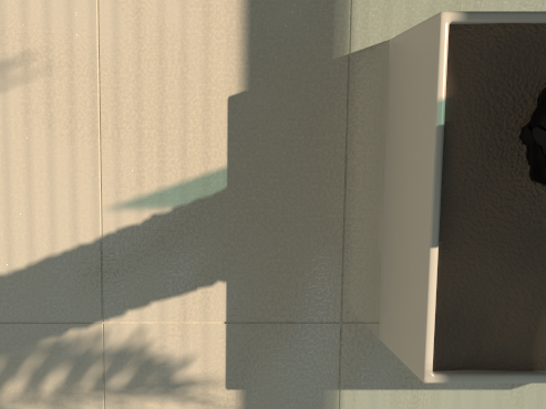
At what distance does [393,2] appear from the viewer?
3.28 metres

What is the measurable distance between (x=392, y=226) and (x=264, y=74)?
65cm

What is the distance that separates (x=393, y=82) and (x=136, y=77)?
83 cm

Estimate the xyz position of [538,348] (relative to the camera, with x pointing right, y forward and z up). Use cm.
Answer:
(75, 277, -41)

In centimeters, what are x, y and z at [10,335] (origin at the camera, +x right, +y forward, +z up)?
(-90, 323, -45)

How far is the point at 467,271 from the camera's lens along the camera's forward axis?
2722mm

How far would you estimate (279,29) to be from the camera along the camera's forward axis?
3256 millimetres

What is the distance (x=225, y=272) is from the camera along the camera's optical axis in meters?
3.29

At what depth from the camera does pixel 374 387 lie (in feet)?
11.0

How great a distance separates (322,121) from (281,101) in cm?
15

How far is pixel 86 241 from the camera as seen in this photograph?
127 inches

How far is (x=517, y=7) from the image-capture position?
3.32 metres

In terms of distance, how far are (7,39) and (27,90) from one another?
6.8 inches

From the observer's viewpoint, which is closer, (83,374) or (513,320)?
(513,320)

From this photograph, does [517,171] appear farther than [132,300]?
No

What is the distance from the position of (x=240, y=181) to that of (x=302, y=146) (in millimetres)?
236

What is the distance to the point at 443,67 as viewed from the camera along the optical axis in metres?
2.66

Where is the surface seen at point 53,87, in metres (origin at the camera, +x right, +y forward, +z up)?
(-0.72, 3.20, 0.38)

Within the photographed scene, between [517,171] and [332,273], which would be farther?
[332,273]

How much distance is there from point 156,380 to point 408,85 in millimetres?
1280

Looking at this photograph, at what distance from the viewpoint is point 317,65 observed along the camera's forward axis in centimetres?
328
